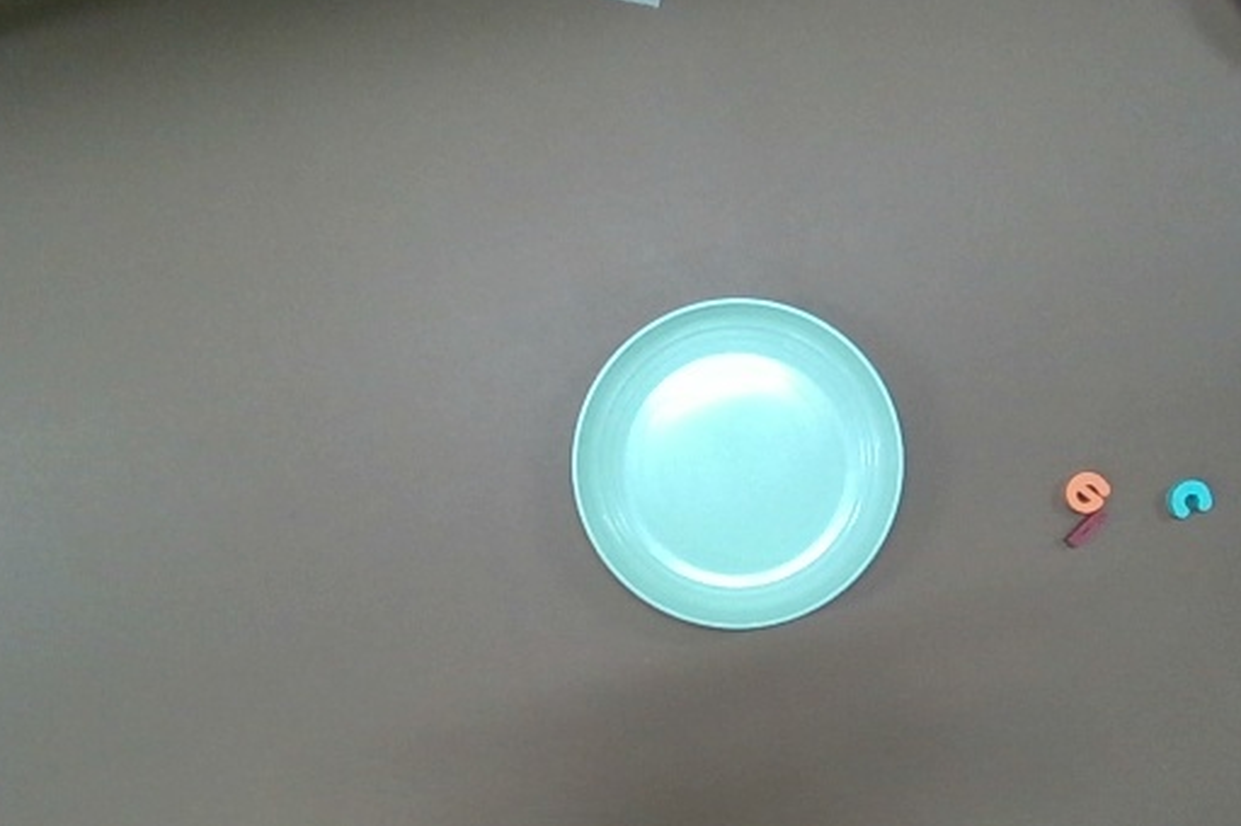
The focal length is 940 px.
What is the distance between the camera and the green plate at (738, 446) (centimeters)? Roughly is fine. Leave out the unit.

58

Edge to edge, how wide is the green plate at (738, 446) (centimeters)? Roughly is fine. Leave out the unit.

20

